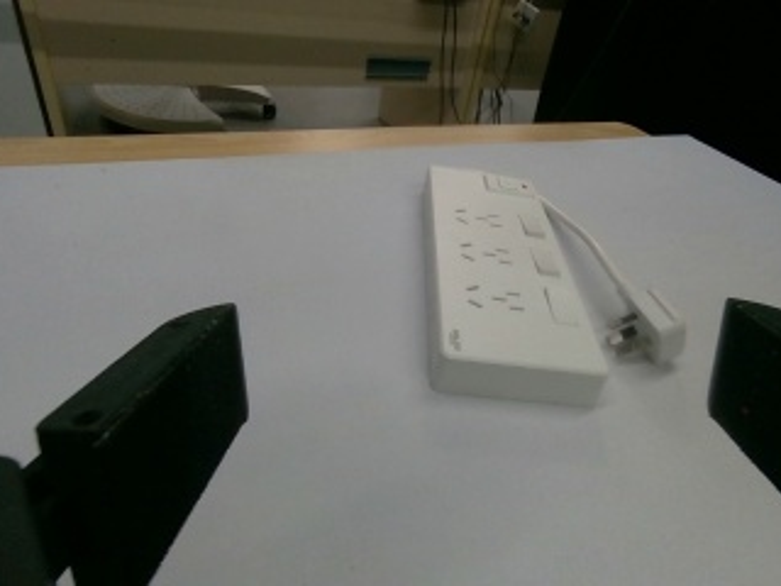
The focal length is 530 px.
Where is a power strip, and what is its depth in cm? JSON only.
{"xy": [513, 340], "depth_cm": 26.6}
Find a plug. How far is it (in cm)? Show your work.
Pixel: (647, 333)
Edge pixels: (642, 350), (661, 297)
Span in the image = sqrt((661 - 642)^2 + (350 - 297)^2) = 56 px
Physical span ≈ 3.3 cm
Distance = focal length * physical span / span in the image = 530 * 3.3 / 56 = 31.2 cm
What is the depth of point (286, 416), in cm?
23.6
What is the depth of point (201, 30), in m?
1.325
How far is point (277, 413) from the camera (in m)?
0.237
